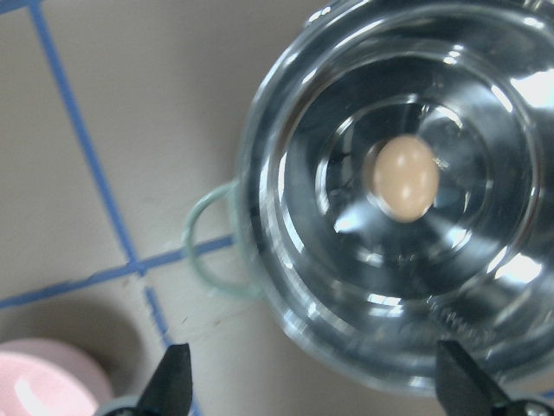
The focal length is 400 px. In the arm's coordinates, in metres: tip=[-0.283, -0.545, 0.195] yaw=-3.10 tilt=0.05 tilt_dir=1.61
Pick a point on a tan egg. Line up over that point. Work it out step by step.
Tan egg: at (404, 172)
Where the gripper would land: (293, 238)
Error right in the image ≈ 0.071 m
Error up in the image ≈ 0.064 m
Image right, in the arm's axes = (cos(yaw), sin(yaw)) = (cos(-3.10), sin(-3.10)) = (-0.999, -0.042)
Image up, in the arm's axes = (-sin(yaw), cos(yaw)) = (0.042, -0.999)
Move = error right × image right + error up × image up = 0.071 × (-0.999, -0.042) + 0.064 × (0.042, -0.999) = (-0.068, -0.067) m
New position = tip + move = (-0.283, -0.545) + (-0.068, -0.067) = (-0.351, -0.612) m
Length of the move = √((-0.068)² + (-0.067)²) = 0.095 m
Lined up before moving (within 0.02 m)? 0.095 ≥ 0.02, so no
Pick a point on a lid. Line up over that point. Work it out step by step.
Lid: at (366, 286)
Where the gripper would land: (293, 238)
Error right in the image ≈ 0.053 m
Error up in the image ≈ -0.023 m
Image right, in the arm's axes = (cos(yaw), sin(yaw)) = (cos(-3.10), sin(-3.10)) = (-0.999, -0.042)
Image up, in the arm's axes = (-sin(yaw), cos(yaw)) = (0.042, -0.999)
Move = error right × image right + error up × image up = 0.053 × (-0.999, -0.042) + (-0.023) × (0.042, -0.999) = (-0.054, 0.021) m
New position = tip + move = (-0.283, -0.545) + (-0.054, 0.021) = (-0.337, -0.524) m
Length of the move = √((-0.054)² + 0.021²) = 0.058 m
Lined up before moving (within 0.02 m)? 0.058 ≥ 0.02, so no
